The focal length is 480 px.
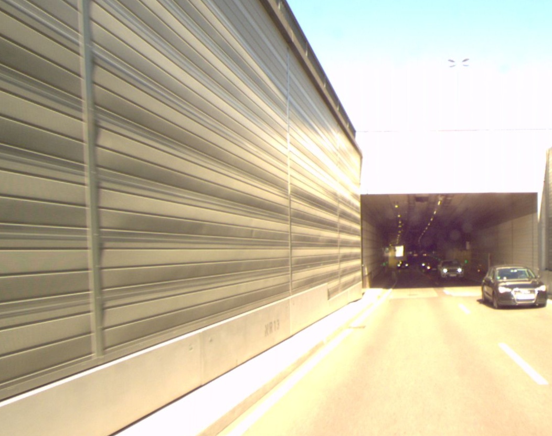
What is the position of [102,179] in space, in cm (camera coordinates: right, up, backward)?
(-135, 29, -467)

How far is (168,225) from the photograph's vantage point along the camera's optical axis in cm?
568

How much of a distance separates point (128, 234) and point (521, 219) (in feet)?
74.3

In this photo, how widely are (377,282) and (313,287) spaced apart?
22.2m

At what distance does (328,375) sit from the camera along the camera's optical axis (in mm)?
7383

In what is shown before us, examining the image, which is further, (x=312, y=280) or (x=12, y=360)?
(x=312, y=280)

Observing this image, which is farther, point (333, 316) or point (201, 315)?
point (333, 316)

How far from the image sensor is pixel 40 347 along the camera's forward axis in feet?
12.8

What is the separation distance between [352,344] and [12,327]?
731 centimetres

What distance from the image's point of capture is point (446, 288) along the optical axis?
26.4m

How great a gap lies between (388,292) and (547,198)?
34.1 ft

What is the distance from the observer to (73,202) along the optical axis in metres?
4.34

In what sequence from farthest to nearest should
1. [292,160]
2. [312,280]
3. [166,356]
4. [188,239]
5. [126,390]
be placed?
[312,280], [292,160], [188,239], [166,356], [126,390]

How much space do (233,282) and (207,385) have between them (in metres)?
1.61

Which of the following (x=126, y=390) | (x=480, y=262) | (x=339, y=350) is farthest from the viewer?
(x=480, y=262)

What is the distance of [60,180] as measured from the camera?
4223 millimetres

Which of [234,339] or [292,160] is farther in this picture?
[292,160]

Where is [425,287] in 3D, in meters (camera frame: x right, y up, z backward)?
(9.41, -4.30, -28.74)

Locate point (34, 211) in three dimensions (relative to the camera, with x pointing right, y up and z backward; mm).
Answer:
(-1573, 12, -3972)

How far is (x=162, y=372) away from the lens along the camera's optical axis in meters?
5.23

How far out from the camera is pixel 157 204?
213 inches

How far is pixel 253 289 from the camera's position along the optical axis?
26.4 feet

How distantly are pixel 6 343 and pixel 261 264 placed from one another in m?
4.97
